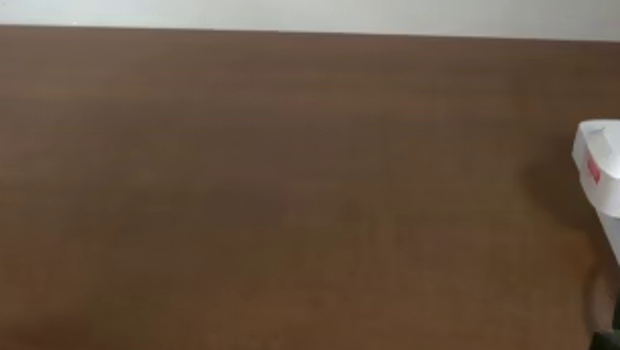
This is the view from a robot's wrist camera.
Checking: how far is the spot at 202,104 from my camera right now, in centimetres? About 50.9 cm.
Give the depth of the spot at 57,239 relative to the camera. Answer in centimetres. 37.5 cm from the camera.
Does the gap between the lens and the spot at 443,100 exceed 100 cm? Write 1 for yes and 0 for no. 0
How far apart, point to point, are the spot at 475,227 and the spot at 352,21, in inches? Close to 11.4 in.
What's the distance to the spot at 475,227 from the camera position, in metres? Depth: 0.390 m.
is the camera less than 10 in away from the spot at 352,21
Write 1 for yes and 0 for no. 0
